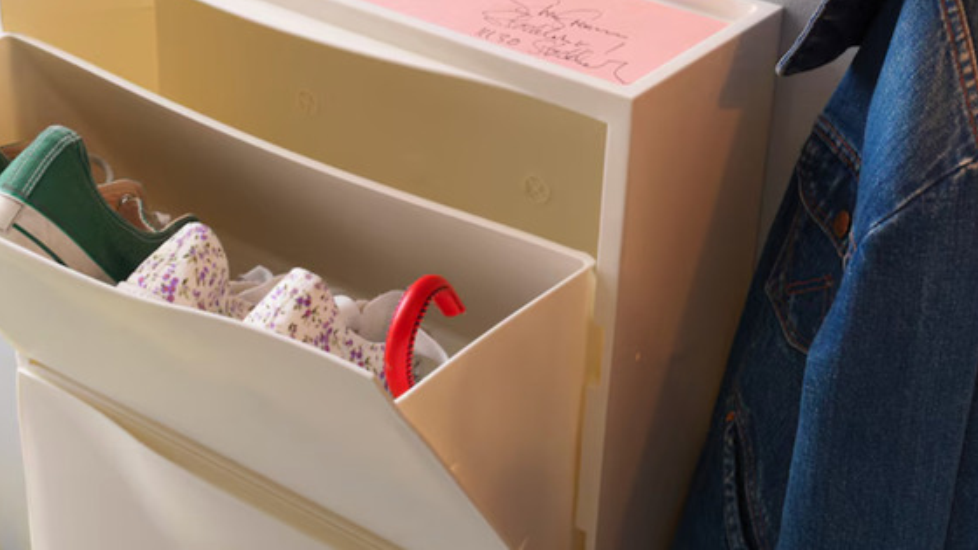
**Question:** In this picture, how far from the camera is the floral printed shoe at (344, 327) (m)?
**Answer:** 1.34 metres.

**Question:** Please tell me the depth of the green canvas sneaker at (65, 212) as seen from the camera. [m]
**Answer:** 1.39 metres.

**Question:** How far does the camera sit from point (826, 170) (m)?
**Answer:** 1.33 metres.

**Question:** Estimate the distance that separates the floral printed shoe at (344, 327) and the green canvas sneaker at (65, 212). [m]
**Answer:** 0.19 metres.

